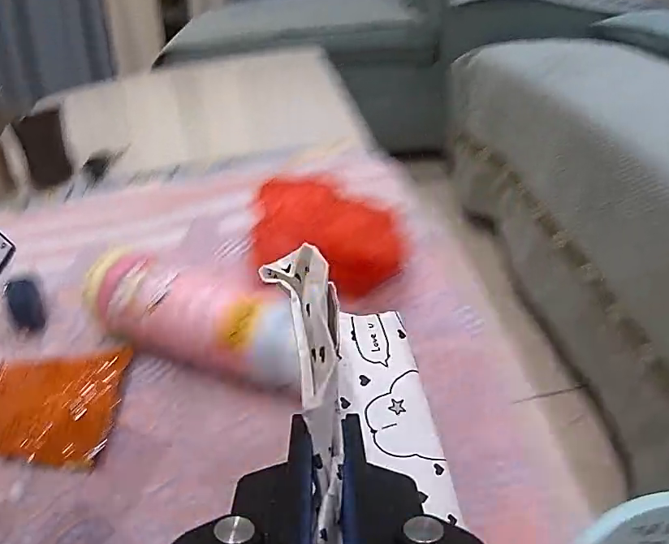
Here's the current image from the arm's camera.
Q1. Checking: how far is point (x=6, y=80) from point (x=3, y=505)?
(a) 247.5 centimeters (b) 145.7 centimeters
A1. (a) 247.5 centimeters

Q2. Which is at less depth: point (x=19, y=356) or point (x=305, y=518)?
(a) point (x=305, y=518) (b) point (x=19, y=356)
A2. (a) point (x=305, y=518)

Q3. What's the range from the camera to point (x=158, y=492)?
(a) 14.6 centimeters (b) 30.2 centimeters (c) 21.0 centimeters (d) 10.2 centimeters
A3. (c) 21.0 centimeters

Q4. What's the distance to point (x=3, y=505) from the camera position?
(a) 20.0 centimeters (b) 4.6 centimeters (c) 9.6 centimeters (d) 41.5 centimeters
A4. (a) 20.0 centimeters

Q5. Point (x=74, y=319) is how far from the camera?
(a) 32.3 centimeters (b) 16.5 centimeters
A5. (a) 32.3 centimeters

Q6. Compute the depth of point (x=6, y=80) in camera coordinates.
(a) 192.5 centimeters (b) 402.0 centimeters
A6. (a) 192.5 centimeters

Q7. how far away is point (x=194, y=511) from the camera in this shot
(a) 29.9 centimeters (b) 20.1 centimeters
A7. (b) 20.1 centimeters

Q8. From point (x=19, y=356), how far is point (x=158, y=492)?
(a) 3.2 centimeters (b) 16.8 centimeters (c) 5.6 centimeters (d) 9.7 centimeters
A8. (b) 16.8 centimeters

